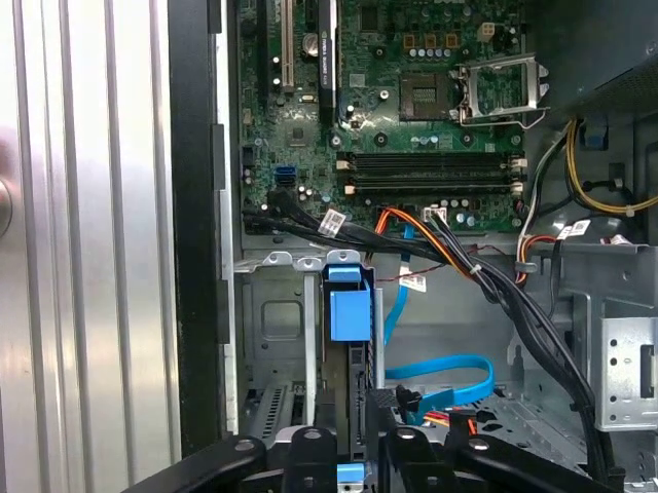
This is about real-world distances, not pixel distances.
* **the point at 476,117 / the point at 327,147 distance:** 13cm
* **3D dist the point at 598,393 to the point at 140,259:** 36cm
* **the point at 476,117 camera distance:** 34cm
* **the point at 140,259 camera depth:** 37cm
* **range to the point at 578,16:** 29cm
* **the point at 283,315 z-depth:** 37cm
